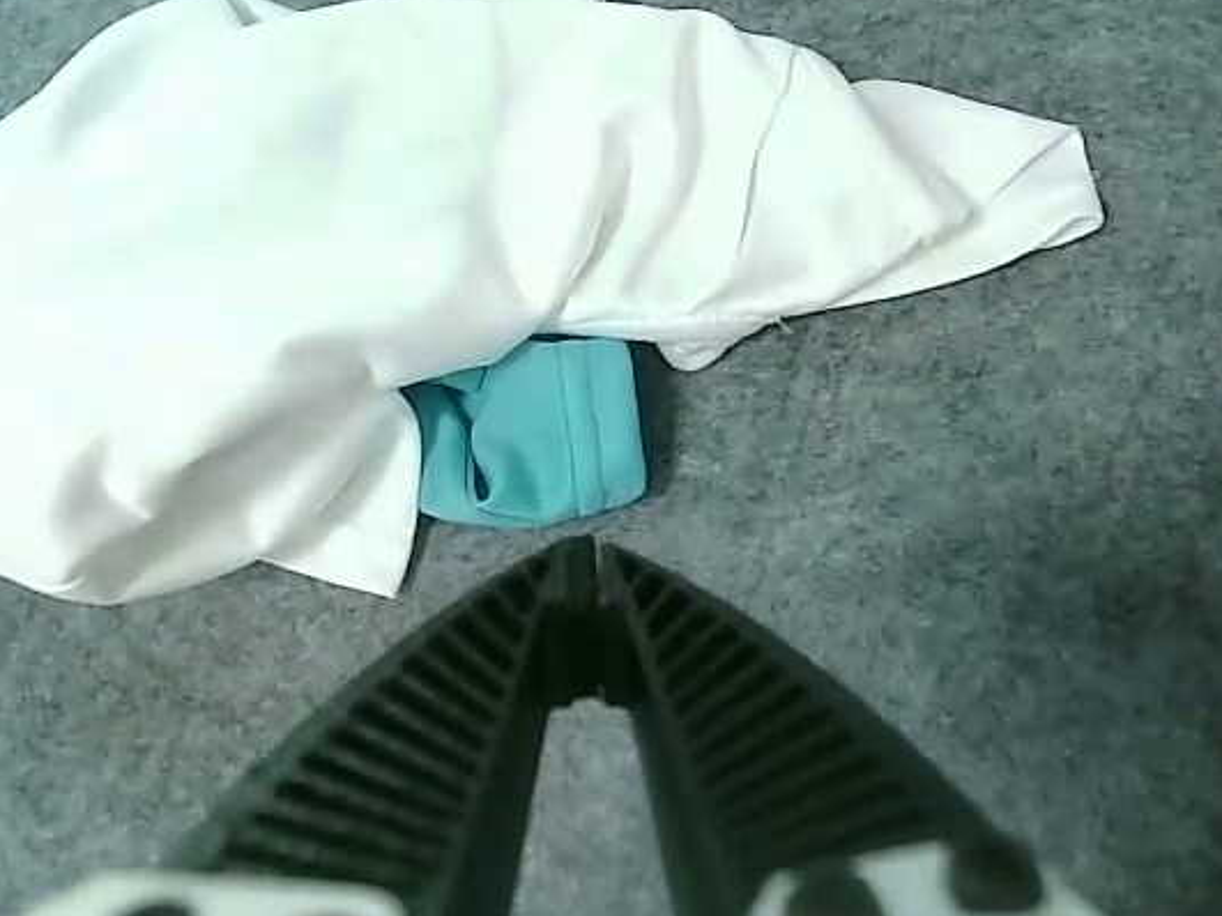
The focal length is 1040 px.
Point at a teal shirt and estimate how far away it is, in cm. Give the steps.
Position in the image: (535, 436)
Edges: (423, 448), (642, 419)
Apparent size = sqrt((642 - 423)^2 + (448 - 419)^2) = 221 px
Physical size: about 5.8 cm
Distance from the camera = focal length * physical size / apparent size = 1040 * 5.8 / 221 = 27.3 cm
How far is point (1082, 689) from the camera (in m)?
0.23
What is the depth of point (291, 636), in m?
0.27
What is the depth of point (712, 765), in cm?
9.2
